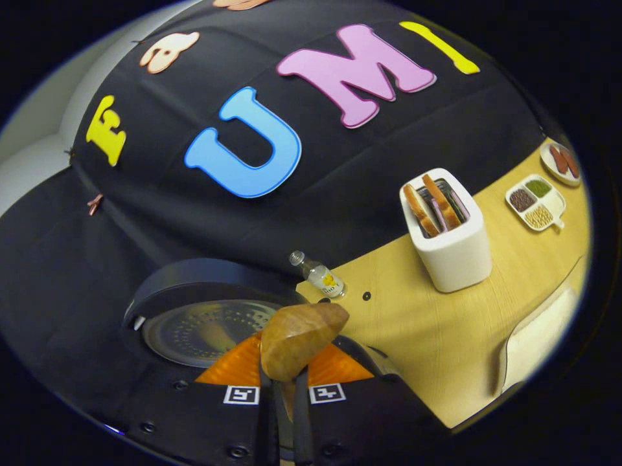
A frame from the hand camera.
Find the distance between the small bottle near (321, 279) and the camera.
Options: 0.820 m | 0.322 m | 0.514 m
0.514 m
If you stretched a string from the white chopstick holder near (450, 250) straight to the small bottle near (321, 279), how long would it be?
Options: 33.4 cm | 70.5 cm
33.4 cm
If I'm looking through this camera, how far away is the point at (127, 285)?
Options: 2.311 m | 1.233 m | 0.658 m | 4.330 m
0.658 m
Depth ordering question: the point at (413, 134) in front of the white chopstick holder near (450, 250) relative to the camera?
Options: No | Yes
No
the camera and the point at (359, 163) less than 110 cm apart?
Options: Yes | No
Yes
